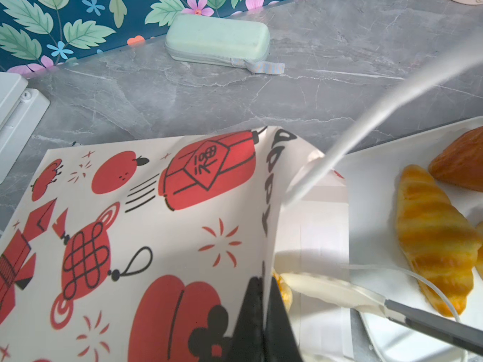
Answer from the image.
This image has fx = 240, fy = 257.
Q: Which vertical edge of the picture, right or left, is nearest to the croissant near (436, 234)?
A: right
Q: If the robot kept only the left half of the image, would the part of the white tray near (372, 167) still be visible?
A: no
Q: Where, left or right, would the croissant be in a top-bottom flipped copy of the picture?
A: right
